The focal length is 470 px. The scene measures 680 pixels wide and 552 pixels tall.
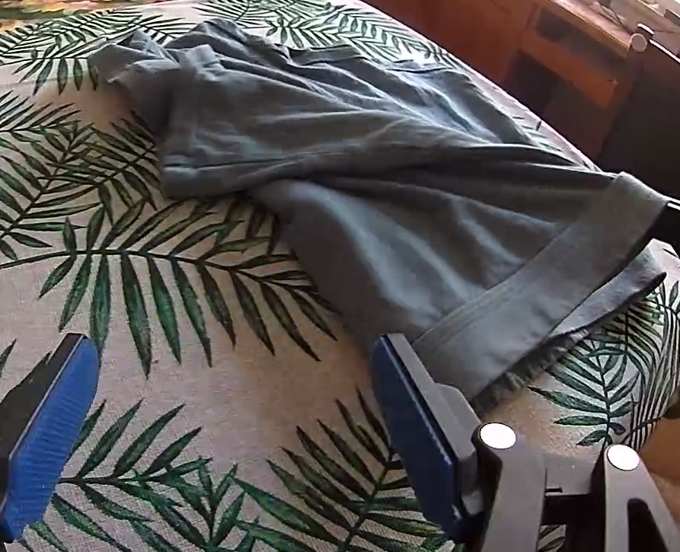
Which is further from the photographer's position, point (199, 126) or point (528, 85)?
point (528, 85)

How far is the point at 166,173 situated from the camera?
0.210 metres

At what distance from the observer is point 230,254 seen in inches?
7.82

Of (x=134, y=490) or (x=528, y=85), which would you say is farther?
(x=528, y=85)

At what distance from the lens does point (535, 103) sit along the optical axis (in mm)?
1254

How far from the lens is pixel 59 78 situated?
254 millimetres

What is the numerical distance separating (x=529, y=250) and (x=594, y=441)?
0.094m

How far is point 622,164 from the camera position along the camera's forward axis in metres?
0.751

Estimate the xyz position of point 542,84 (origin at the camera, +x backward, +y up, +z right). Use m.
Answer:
(-1.207, 0.526, 0.619)

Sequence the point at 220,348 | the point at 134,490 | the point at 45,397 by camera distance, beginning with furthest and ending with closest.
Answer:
the point at 220,348 → the point at 134,490 → the point at 45,397

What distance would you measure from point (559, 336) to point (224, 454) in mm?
162

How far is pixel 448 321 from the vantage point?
166mm

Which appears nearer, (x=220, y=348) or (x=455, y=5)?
(x=220, y=348)

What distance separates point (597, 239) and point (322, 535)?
6.32 inches

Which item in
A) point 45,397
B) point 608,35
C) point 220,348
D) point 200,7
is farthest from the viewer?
point 608,35

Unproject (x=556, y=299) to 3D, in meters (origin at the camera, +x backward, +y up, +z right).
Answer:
(-0.175, -0.011, 0.088)

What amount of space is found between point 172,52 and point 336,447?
10.57 inches

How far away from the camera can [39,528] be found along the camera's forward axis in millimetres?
109

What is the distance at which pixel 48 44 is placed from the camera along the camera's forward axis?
0.282m

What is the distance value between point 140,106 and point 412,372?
0.227 meters

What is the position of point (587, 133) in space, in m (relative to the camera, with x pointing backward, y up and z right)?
(-1.171, 0.371, 0.728)

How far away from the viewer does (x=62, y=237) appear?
17.9cm

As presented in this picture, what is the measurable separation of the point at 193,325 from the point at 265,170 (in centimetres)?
8.4
